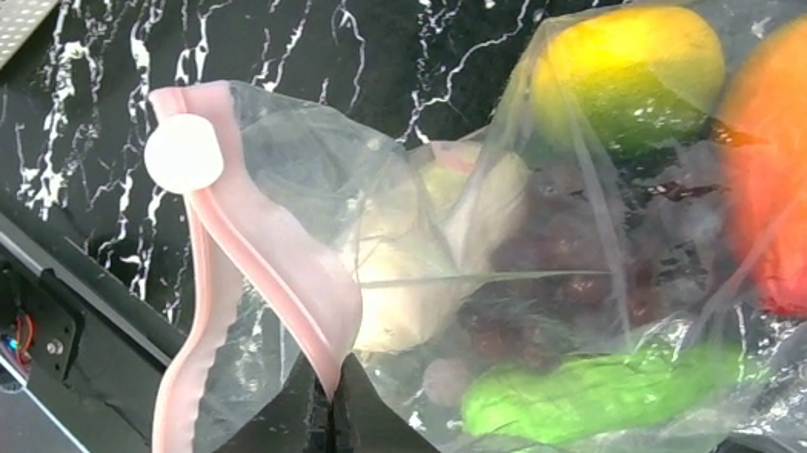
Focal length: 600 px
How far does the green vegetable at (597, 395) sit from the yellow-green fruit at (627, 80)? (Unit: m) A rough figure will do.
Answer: I'd say 0.13 m.
